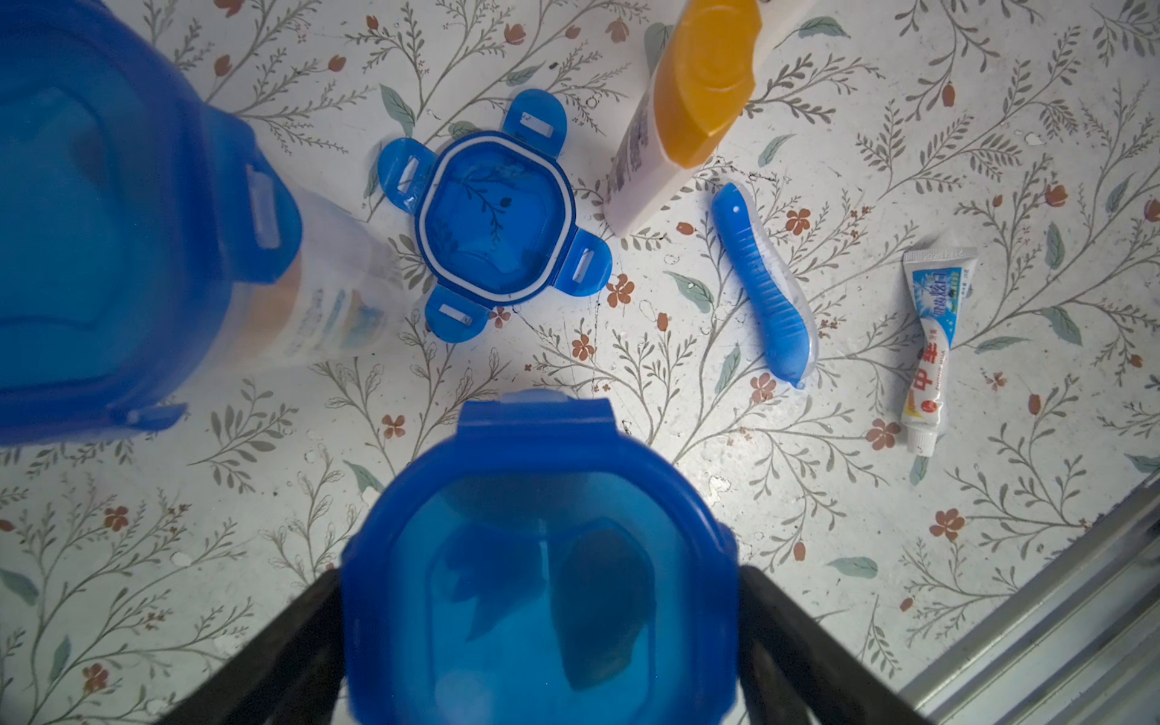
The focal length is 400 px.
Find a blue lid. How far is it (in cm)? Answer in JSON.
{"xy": [130, 243], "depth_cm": 8.0}
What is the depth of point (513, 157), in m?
0.216
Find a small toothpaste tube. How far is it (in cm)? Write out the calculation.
Pixel: (940, 267)
Endpoints: (939, 429), (940, 248)
Size in pixels = sqrt((940 - 939)**2 + (429 - 248)**2) = 181 px
Actual size ~ 9.2 cm
Depth = focal length * actual size / size in pixels = 400 * 9.2 / 181 = 20.3 cm
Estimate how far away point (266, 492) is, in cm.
22.9
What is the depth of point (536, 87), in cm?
21.6
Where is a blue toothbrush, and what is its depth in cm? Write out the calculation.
Pixel: (779, 300)
Endpoints: (732, 183), (805, 380)
Size in pixels = sqrt((805 - 732)**2 + (380 - 183)**2) = 210 px
Actual size ~ 10.6 cm
Depth = focal length * actual size / size in pixels = 400 * 10.6 / 210 = 20.2 cm
